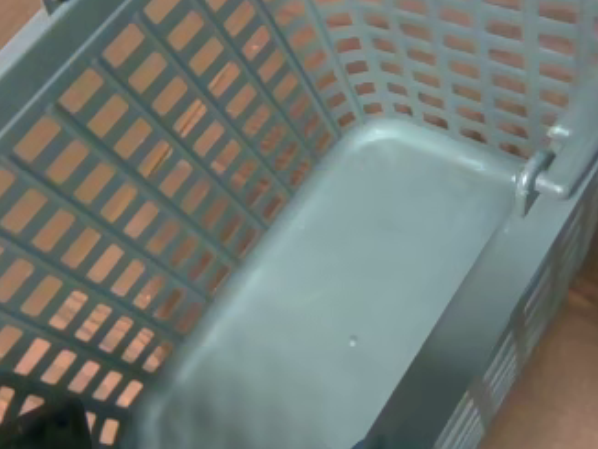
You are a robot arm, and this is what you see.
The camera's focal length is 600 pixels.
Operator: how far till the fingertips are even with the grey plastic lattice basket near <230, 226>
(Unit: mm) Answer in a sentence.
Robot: The along-axis distance from the fingertips to the grey plastic lattice basket near <230, 226> works out to 330 mm.
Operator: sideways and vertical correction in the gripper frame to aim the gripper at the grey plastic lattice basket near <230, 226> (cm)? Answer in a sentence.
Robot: Aligning the claw with the grey plastic lattice basket near <230, 226> in the gripper frame takes 10.5 cm left and 14.0 cm down.
